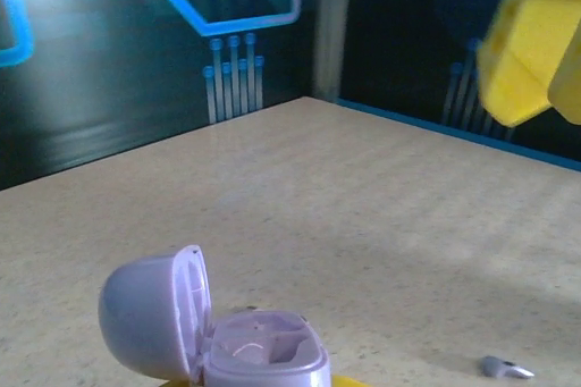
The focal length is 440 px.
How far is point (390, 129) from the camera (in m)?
0.730
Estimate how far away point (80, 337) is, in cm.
34.5
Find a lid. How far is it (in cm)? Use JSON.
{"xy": [154, 306], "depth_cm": 6.3}
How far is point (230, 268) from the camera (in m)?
0.419
